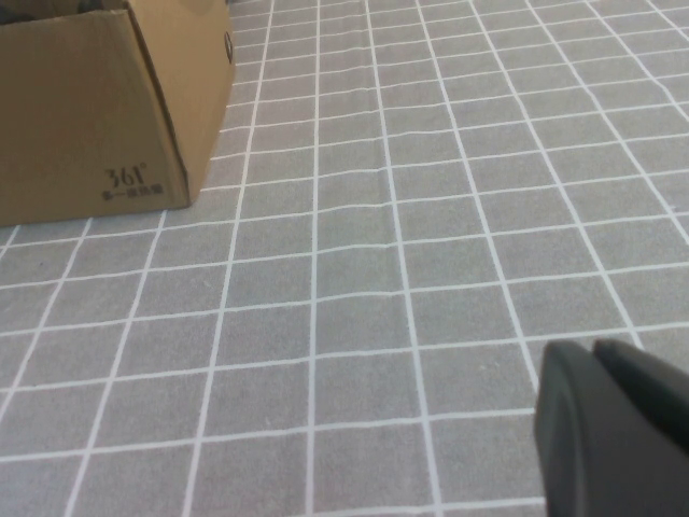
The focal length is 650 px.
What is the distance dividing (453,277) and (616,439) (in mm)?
253

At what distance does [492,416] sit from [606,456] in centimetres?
19.5

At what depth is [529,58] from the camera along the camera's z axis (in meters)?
0.52

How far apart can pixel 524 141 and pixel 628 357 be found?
13.52 inches

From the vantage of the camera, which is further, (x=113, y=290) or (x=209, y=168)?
(x=209, y=168)

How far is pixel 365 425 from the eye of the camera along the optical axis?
0.891 feet

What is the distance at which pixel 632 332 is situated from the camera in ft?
0.96

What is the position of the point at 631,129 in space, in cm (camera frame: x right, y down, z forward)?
(19.2, -8.8, 42.3)

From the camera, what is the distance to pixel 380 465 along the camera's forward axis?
0.841 feet

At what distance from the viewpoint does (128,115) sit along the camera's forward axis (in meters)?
0.37

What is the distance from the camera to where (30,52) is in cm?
34.6

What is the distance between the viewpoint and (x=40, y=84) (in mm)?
358

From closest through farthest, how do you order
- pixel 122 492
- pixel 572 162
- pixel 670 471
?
pixel 670 471, pixel 122 492, pixel 572 162

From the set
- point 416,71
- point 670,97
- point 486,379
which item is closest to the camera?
point 486,379

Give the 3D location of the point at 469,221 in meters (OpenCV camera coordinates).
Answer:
(0.077, -0.025, 0.369)

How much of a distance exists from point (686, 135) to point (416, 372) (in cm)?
25.5

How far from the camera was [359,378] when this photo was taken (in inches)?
11.45

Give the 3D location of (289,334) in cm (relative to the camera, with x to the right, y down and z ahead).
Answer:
(-2.3, 3.4, 31.7)

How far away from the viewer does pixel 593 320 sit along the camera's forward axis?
30.2 centimetres

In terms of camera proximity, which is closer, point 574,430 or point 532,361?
point 574,430

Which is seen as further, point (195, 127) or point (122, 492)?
point (195, 127)

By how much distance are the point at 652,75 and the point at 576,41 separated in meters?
0.08

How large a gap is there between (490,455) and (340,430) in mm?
61
